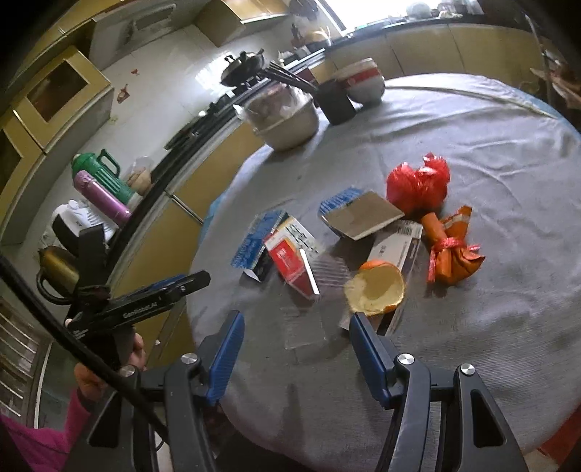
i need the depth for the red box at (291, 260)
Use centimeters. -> 21.6
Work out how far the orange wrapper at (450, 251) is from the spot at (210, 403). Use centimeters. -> 19.1
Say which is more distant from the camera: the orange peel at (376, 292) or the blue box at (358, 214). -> blue box
